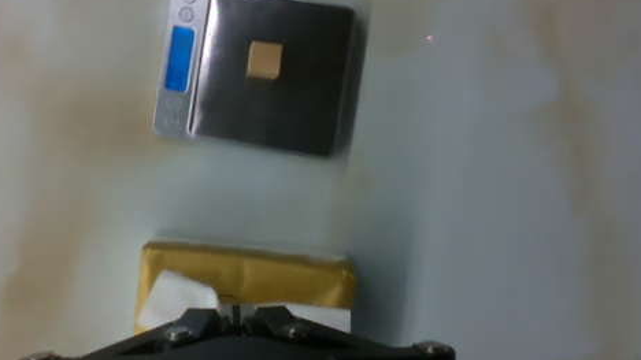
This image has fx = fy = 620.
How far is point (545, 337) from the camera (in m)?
0.43
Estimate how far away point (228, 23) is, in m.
0.41
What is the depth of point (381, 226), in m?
0.43
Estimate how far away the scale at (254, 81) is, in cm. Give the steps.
Actual size ≈ 12.5 cm
Edges: (164, 57), (349, 83)
Apparent size = √((349 − 164)² + (83 − 57)²) = 187 px
Depth = focal length × actual size / apparent size = 620 × 12.5 / 187 = 41.4 cm
